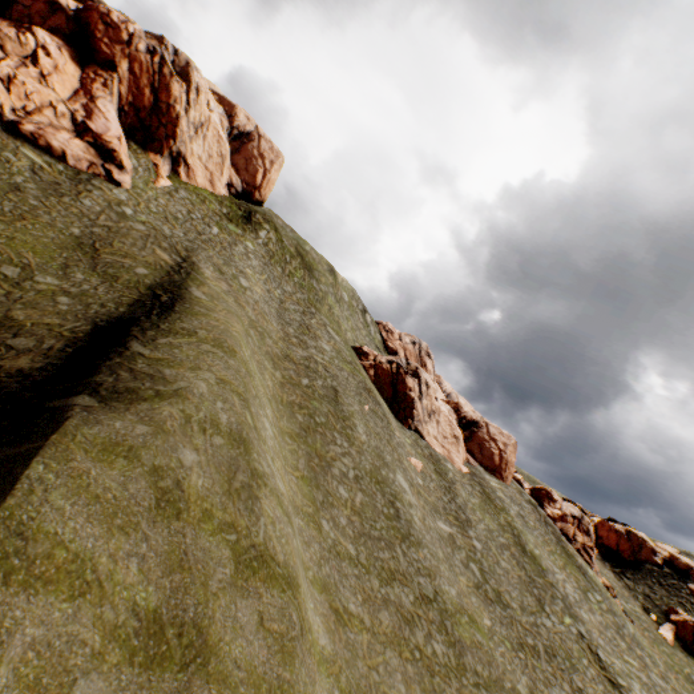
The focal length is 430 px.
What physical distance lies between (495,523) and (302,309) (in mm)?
28767

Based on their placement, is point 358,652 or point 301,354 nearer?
point 358,652

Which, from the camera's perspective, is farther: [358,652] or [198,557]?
[358,652]

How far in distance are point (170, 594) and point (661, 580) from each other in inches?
2670

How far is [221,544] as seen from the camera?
13502mm

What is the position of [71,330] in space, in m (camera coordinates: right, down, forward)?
(-12.27, -0.74, 19.81)

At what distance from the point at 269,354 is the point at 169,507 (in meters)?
20.4

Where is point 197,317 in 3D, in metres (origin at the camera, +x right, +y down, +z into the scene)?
(-8.25, -1.67, 24.25)

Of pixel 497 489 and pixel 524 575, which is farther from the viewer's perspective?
pixel 497 489

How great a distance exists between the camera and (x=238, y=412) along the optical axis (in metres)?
18.3

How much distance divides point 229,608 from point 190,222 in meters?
35.4

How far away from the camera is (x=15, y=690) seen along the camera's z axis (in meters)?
8.07

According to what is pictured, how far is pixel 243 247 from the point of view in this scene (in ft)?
148

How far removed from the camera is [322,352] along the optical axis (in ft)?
135

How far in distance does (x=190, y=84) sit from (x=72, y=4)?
1043 cm

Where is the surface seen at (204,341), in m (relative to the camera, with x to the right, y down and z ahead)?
(-7.08, -0.30, 21.77)

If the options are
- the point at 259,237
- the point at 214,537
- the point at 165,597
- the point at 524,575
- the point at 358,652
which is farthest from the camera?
the point at 259,237

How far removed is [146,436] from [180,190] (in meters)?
36.6

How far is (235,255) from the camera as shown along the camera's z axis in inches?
1669

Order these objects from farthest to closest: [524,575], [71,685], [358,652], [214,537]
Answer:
[524,575] > [358,652] > [214,537] > [71,685]

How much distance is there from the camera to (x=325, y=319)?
4935 cm

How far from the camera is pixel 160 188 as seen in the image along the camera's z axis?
135ft

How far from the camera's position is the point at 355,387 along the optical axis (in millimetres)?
40109
